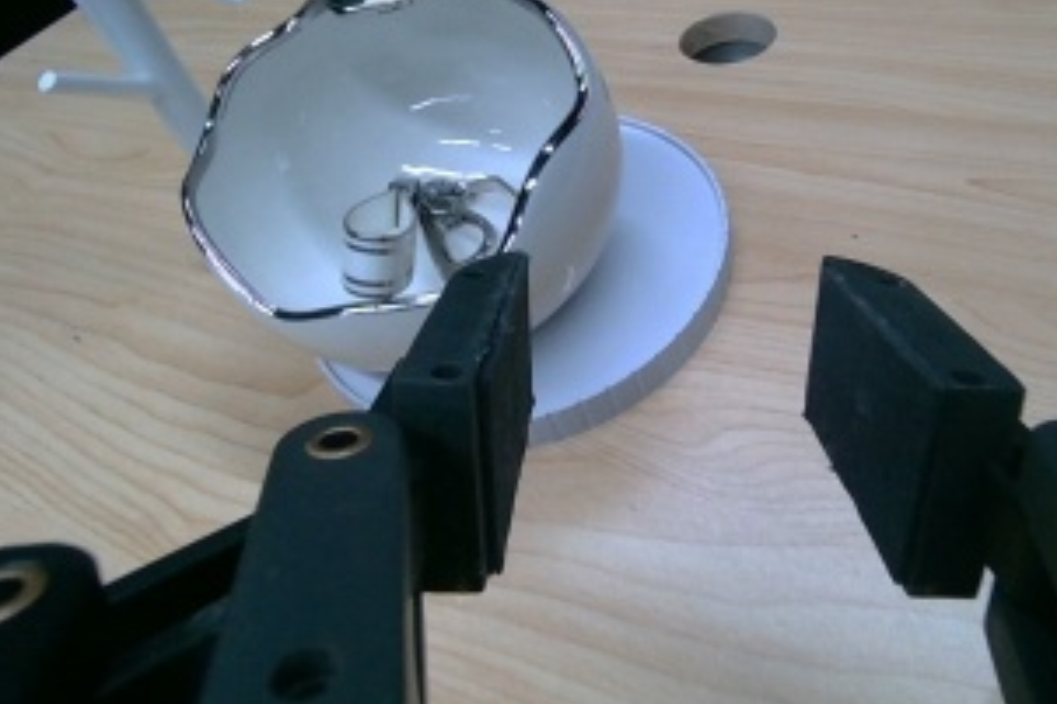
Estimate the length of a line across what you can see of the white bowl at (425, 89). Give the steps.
Real span ≈ 12.9 cm
Edges: (192, 227), (606, 98)
Apparent span = √((606 - 192)² + (227 - 98)²) = 434 px
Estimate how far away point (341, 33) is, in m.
0.263
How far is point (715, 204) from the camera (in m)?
0.291
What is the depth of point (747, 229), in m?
0.298
